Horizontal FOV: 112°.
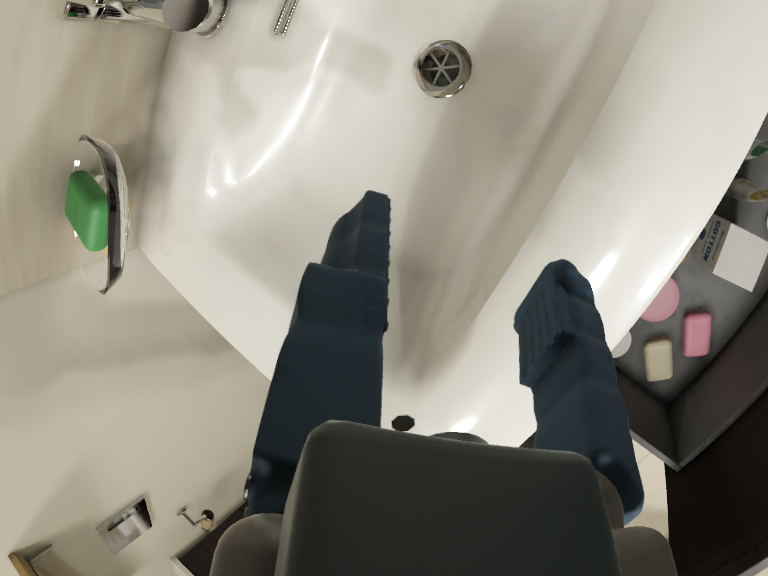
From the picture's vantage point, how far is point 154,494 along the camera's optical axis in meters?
0.84

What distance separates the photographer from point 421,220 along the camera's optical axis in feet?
1.08

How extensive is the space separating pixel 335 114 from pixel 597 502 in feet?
1.20

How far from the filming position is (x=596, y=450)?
0.08 metres

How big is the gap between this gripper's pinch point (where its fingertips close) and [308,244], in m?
0.21

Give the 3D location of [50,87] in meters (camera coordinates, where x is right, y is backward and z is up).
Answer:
(-0.291, -0.224, 0.175)

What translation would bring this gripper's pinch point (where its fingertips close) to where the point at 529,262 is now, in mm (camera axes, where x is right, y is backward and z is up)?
(85, -66, -7)

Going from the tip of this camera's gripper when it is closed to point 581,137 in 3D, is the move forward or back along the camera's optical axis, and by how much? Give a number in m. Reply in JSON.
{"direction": "forward", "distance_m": 0.039}

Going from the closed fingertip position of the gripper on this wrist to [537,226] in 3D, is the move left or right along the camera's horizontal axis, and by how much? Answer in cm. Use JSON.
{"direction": "right", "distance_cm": 8.8}

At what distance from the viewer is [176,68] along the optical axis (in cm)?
30.6

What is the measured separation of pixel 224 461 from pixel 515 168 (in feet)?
4.24

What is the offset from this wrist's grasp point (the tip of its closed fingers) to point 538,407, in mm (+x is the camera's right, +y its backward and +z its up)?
(51, 33, -60)

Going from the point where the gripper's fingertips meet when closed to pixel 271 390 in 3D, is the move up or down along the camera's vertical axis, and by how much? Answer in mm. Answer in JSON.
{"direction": "down", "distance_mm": 38}

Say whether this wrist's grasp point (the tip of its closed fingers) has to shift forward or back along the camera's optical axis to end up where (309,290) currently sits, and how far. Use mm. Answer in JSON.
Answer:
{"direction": "back", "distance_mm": 64}

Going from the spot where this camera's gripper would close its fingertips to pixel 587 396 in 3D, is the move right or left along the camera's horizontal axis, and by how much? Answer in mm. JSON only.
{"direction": "right", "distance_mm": 55}

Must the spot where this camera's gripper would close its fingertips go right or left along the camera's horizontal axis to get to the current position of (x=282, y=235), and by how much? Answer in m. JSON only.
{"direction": "left", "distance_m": 0.093}

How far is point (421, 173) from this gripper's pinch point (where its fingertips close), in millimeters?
193

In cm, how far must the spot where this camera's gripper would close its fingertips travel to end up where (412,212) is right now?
19.1

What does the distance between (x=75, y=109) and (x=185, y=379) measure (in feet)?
1.90

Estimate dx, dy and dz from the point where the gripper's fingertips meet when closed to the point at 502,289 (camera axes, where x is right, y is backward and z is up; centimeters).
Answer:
(7.3, -8.2, -2.2)
